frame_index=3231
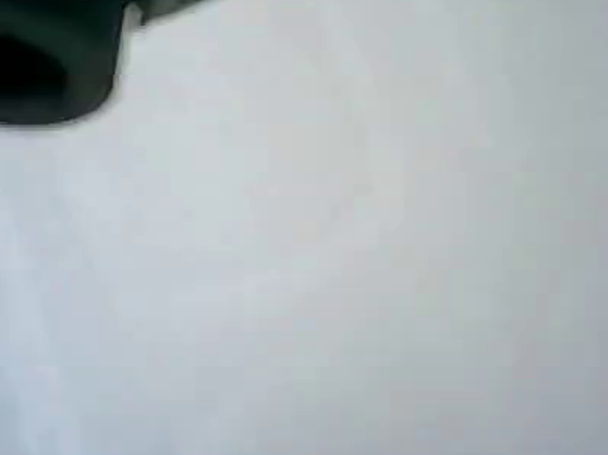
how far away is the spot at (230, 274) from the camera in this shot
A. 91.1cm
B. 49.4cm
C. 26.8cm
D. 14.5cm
C

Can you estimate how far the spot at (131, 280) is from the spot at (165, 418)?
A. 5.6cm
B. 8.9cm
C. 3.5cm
A

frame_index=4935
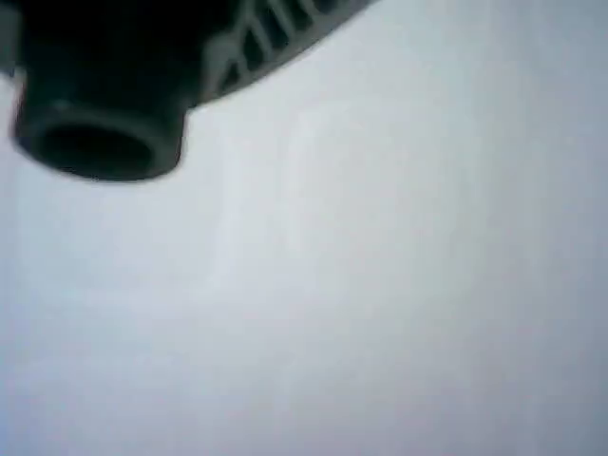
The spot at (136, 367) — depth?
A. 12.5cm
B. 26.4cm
B

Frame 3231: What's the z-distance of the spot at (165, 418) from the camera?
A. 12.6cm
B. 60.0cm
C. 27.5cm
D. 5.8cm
C

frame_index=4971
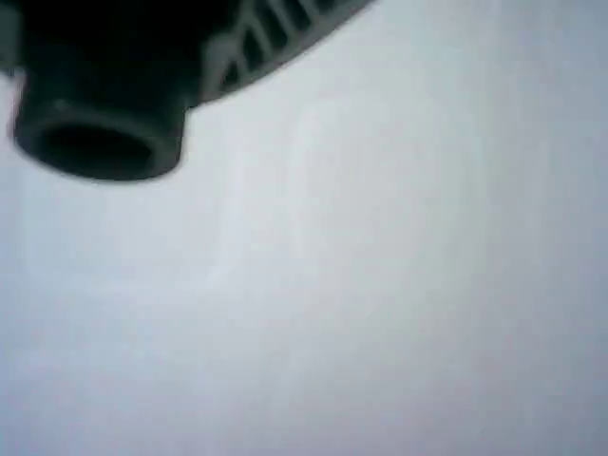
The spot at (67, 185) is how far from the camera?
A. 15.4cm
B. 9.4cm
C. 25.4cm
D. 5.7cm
C

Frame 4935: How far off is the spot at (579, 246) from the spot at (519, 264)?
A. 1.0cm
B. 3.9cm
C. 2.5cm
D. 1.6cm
B

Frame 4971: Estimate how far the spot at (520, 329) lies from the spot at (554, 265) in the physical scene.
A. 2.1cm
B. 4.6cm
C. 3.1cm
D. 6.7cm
B

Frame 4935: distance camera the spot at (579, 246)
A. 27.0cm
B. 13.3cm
A

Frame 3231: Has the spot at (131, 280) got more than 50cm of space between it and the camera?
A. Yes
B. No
B

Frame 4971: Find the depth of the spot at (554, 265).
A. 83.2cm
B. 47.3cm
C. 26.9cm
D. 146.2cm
C

